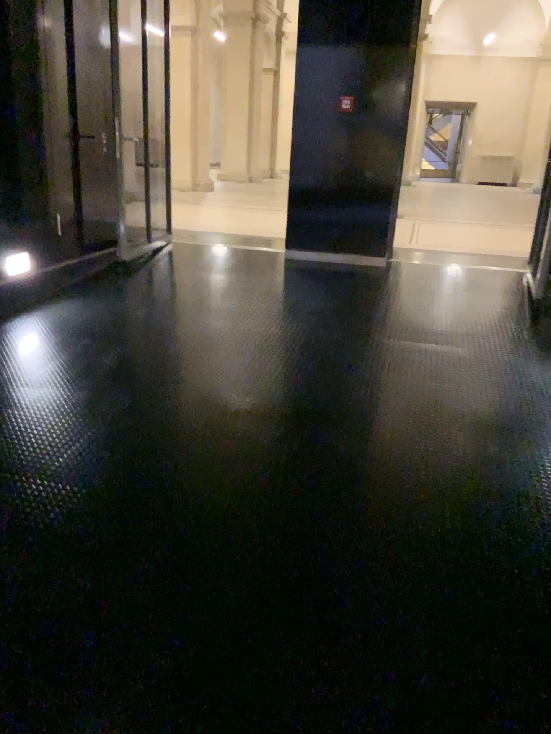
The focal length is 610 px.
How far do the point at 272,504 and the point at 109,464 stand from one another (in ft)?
2.44

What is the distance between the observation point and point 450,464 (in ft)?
8.97

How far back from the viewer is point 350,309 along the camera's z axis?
15.4 ft

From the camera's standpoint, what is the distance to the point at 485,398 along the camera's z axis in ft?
11.1

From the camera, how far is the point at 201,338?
406 centimetres

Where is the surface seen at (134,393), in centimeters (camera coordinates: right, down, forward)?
(-74, 18, 326)

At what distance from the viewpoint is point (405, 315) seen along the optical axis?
15.3 feet

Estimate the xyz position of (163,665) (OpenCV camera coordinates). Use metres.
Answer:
(-0.31, 0.86, 1.71)

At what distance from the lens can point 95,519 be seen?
2.29 metres

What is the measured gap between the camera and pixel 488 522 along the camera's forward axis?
2350mm

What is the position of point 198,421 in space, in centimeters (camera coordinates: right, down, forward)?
(-38, 31, 302)

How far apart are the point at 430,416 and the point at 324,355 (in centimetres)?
91

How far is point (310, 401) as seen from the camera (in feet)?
10.7

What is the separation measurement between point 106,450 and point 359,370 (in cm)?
160

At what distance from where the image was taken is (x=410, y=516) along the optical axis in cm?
237
